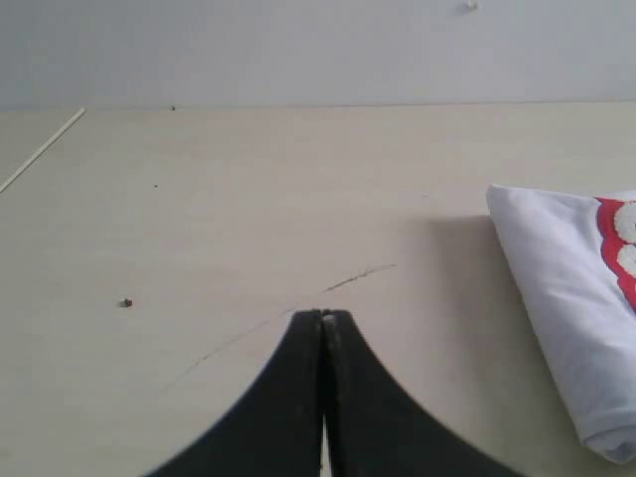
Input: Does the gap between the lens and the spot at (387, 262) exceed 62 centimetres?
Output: no
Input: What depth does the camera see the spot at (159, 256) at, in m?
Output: Roughly 0.425 metres from the viewpoint.
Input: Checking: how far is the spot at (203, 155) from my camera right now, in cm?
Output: Around 57.8 centimetres.
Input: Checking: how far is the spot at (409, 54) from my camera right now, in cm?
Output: 63.4 centimetres from the camera.
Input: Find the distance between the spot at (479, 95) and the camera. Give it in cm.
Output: 66.5 centimetres.
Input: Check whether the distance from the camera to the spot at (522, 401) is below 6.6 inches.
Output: no
